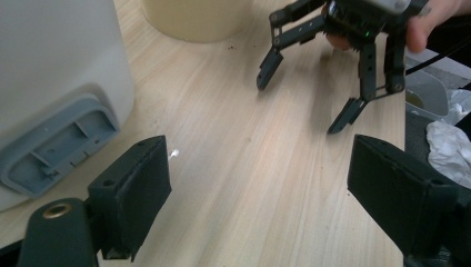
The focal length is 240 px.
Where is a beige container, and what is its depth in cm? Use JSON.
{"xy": [194, 20], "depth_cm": 24.8}
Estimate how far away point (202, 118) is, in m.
0.22
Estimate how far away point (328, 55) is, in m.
0.30
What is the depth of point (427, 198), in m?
0.06
